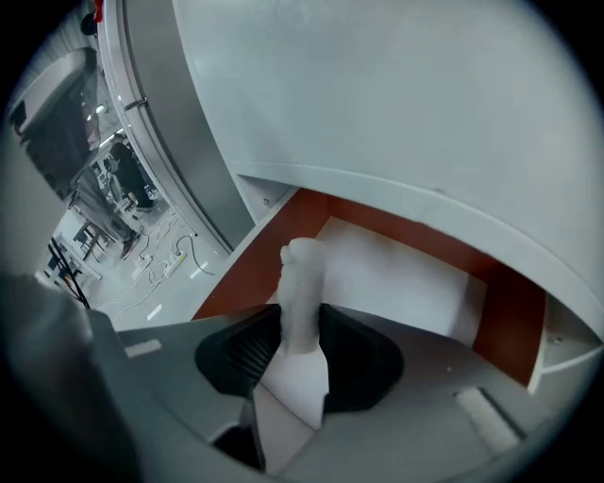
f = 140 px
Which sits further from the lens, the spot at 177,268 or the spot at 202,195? the spot at 177,268
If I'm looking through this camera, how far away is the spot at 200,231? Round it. 43 centimetres
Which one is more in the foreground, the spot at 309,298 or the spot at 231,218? the spot at 309,298
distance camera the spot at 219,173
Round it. 40 centimetres
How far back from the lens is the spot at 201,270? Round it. 66 centimetres
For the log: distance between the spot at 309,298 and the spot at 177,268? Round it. 97 centimetres
